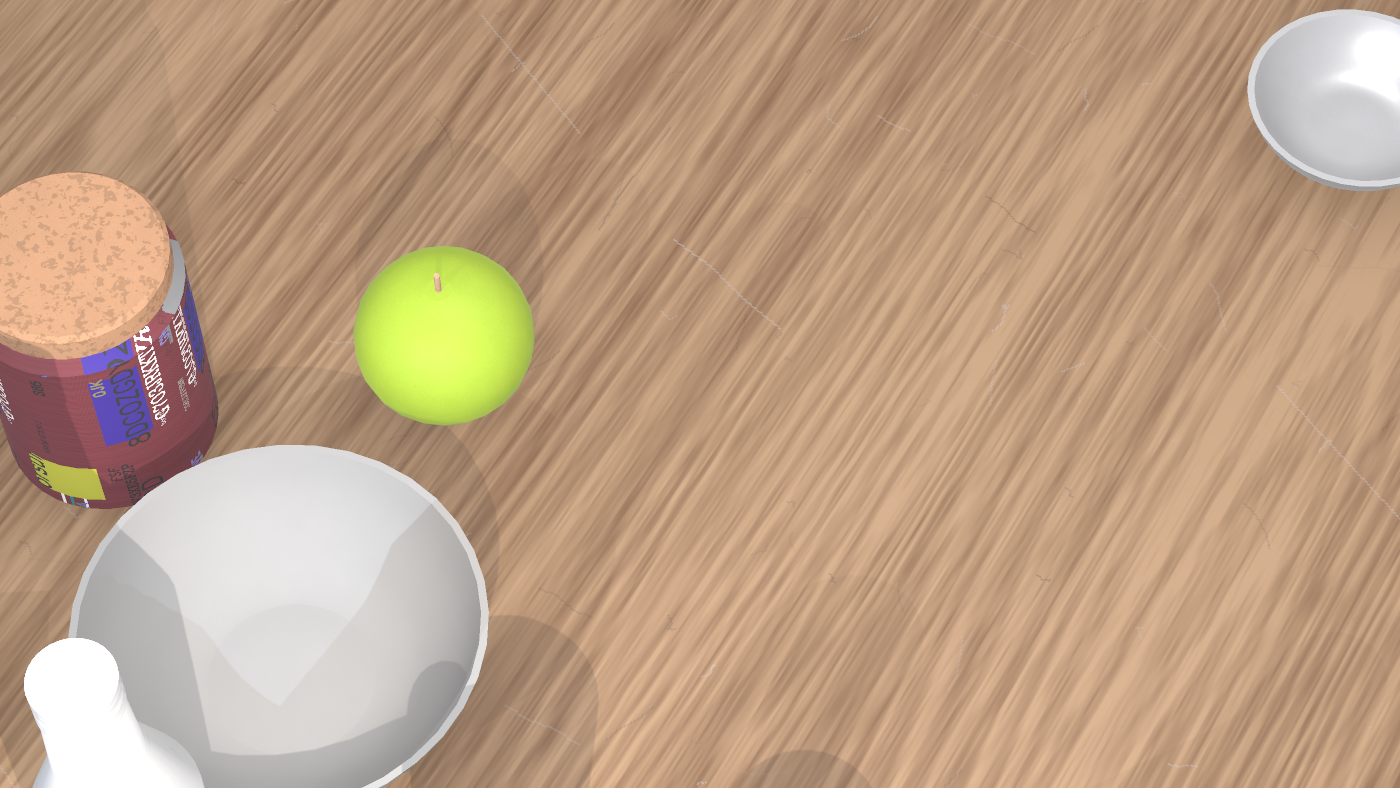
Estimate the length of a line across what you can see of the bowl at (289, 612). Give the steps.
Real span ≈ 15.3 cm
Edges: (161, 484), (428, 750)
Apparent span = √((428 − 161)² + (750 − 484)²) = 377 px
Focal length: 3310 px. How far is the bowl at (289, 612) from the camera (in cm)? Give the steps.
Distance from the camera = focal length × real span ÷ apparent span = 3310 × 15.3 ÷ 377 = 134.3 cm
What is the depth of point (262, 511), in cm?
132.1
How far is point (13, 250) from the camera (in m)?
1.26
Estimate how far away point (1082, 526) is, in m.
1.34
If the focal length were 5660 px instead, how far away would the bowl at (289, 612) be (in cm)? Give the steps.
Distance from the camera = focal length × real span ÷ apparent span = 5660 × 15.3 ÷ 377 = 229.7 cm
